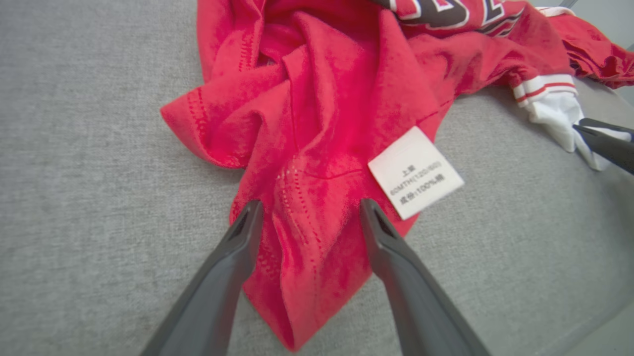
- Find the distance between the small white care label at (415, 171) and the camera. Answer in centimetres. A rough figure will do.
- About 9 cm.
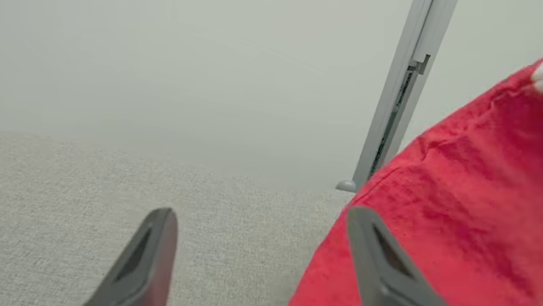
- Find the distance between point (3, 115) and the camera. Answer in centimetres. A rough figure will do.
- About 83 cm.
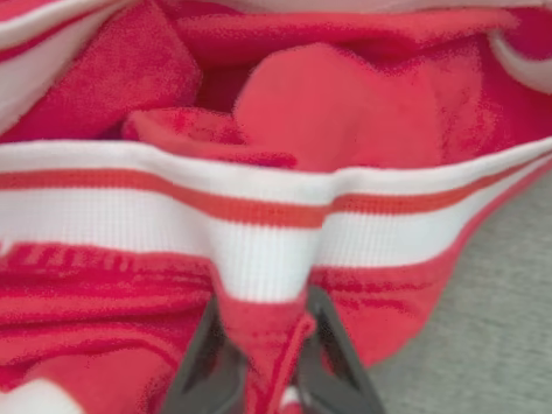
- Find the distance between point (475, 258) and the camera. Answer in centimetres. A rough figure will do.
- About 16 cm.
